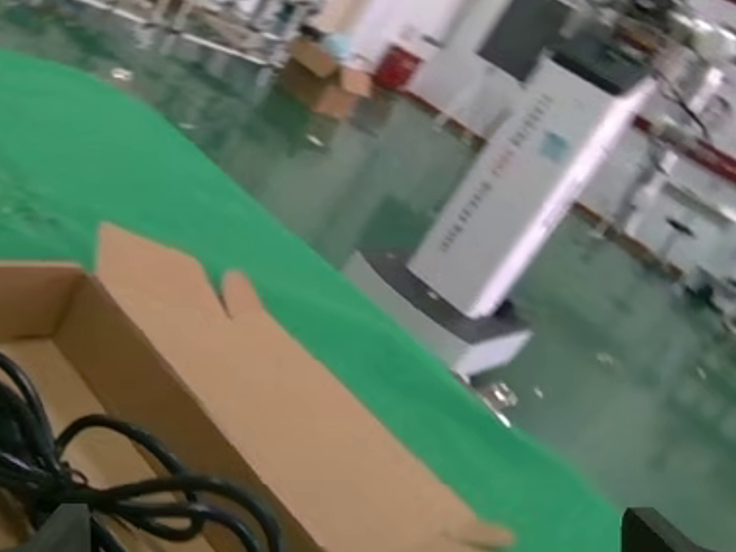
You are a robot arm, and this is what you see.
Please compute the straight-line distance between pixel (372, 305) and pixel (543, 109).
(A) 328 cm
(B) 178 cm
(B) 178 cm
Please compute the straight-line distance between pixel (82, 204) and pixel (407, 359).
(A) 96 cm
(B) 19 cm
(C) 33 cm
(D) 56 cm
(C) 33 cm
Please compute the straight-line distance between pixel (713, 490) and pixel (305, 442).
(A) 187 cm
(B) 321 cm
(B) 321 cm
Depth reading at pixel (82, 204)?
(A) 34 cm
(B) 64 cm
(B) 64 cm
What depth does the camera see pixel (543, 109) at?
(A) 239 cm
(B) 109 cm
(A) 239 cm
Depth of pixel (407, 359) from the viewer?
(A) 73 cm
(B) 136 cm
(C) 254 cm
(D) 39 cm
(A) 73 cm
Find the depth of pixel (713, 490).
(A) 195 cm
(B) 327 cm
(B) 327 cm
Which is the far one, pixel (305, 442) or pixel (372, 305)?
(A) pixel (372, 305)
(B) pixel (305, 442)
(A) pixel (372, 305)
